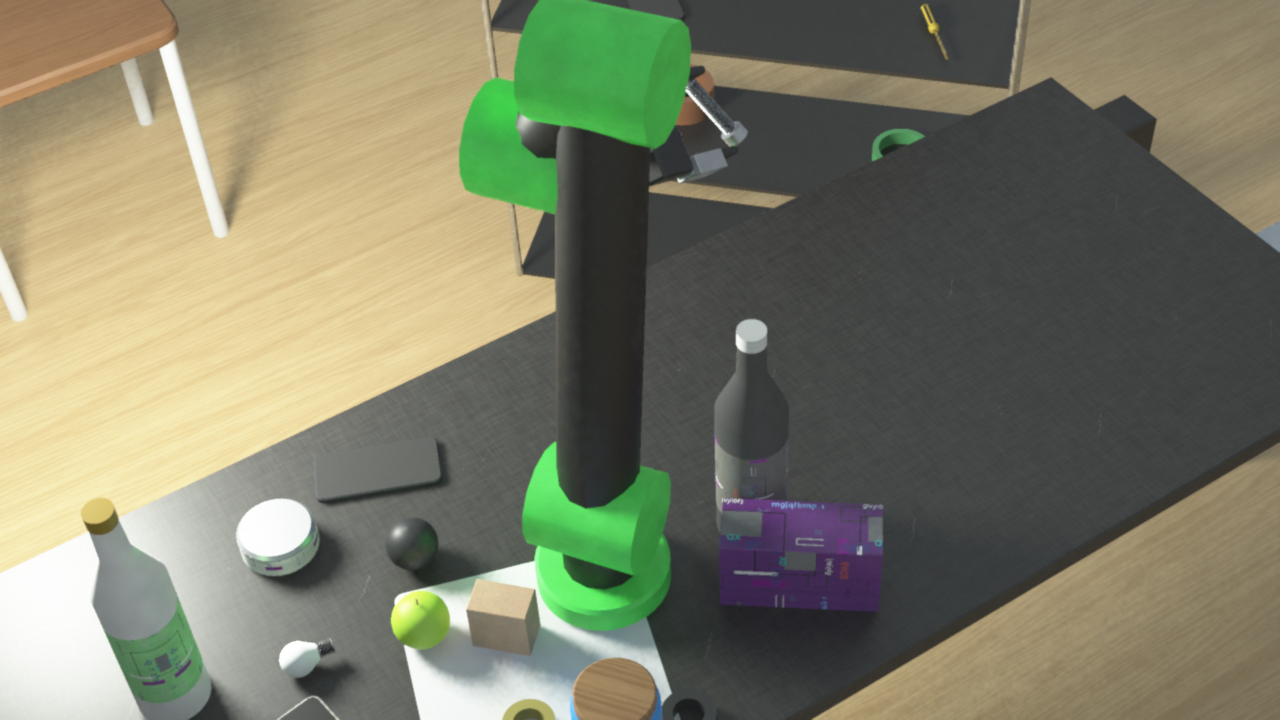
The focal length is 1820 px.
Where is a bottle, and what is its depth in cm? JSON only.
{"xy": [751, 426], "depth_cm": 182.3}
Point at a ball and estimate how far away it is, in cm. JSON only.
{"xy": [412, 543], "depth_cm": 192.6}
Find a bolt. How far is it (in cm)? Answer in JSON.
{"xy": [716, 113], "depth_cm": 189.0}
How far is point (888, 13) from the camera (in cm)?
278.9
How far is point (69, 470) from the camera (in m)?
2.938
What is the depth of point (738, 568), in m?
1.866
